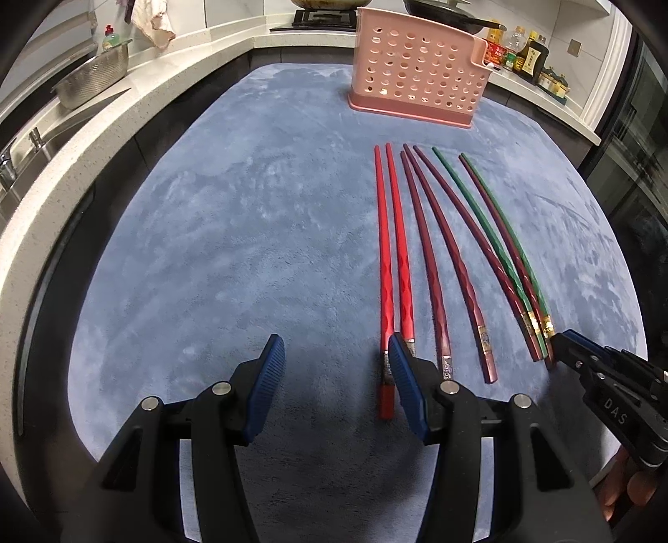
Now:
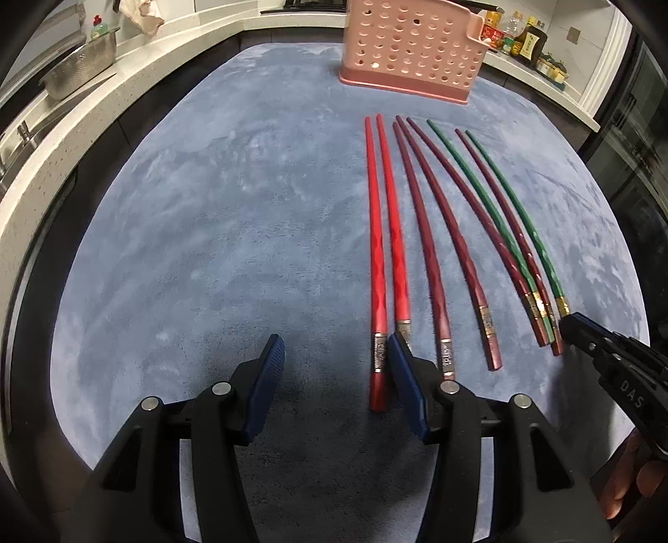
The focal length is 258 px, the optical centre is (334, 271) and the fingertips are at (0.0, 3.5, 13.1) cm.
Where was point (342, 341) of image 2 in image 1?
[355, 357]
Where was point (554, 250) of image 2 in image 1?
[550, 271]
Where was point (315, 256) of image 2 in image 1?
[331, 282]
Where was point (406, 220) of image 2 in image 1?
[412, 248]
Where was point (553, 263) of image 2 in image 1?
[546, 285]
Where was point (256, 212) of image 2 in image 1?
[277, 239]
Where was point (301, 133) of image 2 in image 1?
[315, 161]
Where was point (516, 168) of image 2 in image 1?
[516, 192]
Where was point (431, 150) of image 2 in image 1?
[436, 178]
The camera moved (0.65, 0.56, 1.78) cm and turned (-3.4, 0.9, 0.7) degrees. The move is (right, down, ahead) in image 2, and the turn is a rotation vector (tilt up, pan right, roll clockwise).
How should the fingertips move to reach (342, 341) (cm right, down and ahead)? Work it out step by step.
Same point in image 1: (355, 357)
Lens distortion: small
With the camera's turn undone = (355, 357) rotated by (3.4, -0.9, -0.7) degrees = (352, 340)
Disparity in x = 352 - 342 = 10 px
Pixels from centre = 352 - 334 = 18 px
Depth = (focal length × move right - pixels from centre × move ahead) / disparity = (258 × 0.65 - 18 × 1.78) / 10 = (167.7 - 32.04) / 10 = 135.66 / 10 = 13.6 cm
Right of the camera = (x - centre x) × depth / focal length = (342 - 334) × 13.6 / 258 = 0.4 cm
Down from the camera = (y - centre y) × depth / focal length = (341 - 271) × 13.6 / 258 = 3.7 cm
Offset = (right, down, depth) - fingertips = (0.4, 3.7, 13.6) - (0.0, 3.5, 13.1) = (0.4, 0.2, 0.5) cm
Between the fingers? yes
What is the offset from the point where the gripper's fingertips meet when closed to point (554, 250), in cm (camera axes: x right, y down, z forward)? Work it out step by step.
Same point in image 1: (550, 271)
Lens distortion: too large to triangulate
Estimated depth ≈ 16.9 cm
Right of the camera ≈ 19.9 cm
Down from the camera ≈ -1.9 cm
Offset = (right, down, depth) - fingertips = (19.9, -1.9, 16.9) - (0.0, 3.5, 13.1) = (19.9, -5.4, 3.8) cm
Between the fingers? no
